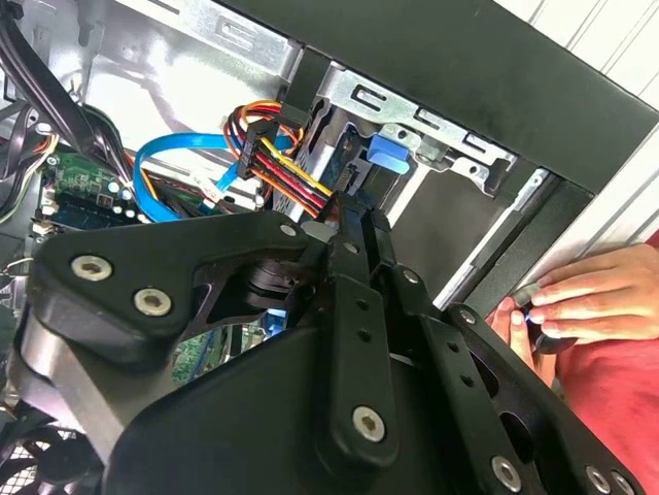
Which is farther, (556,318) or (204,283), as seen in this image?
(556,318)

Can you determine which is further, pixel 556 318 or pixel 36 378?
pixel 556 318

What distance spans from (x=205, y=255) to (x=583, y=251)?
442 millimetres

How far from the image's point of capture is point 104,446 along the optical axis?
6.3cm

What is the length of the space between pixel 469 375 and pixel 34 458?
0.399m

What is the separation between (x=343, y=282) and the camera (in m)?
0.096

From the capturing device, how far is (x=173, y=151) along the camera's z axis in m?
0.310

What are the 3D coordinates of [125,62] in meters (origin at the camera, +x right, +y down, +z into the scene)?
(-0.137, -0.124, 0.273)

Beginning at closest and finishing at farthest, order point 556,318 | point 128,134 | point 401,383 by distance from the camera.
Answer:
point 401,383
point 128,134
point 556,318

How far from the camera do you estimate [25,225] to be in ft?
1.055

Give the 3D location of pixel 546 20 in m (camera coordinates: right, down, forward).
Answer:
(0.157, -0.162, 0.290)

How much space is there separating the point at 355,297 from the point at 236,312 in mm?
35

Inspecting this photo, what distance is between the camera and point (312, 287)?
11.4 cm

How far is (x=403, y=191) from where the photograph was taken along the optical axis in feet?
0.582

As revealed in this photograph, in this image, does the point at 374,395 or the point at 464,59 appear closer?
the point at 374,395

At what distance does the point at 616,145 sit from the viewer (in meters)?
0.153

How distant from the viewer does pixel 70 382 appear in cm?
6.7

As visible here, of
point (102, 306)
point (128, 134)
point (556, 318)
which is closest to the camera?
point (102, 306)

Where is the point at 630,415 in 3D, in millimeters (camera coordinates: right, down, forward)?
(404, 226, 539)

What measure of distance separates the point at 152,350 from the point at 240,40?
0.098 metres

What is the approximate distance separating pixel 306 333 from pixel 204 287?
0.084 feet

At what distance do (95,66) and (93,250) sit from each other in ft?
0.856

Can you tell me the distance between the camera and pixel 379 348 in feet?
0.263
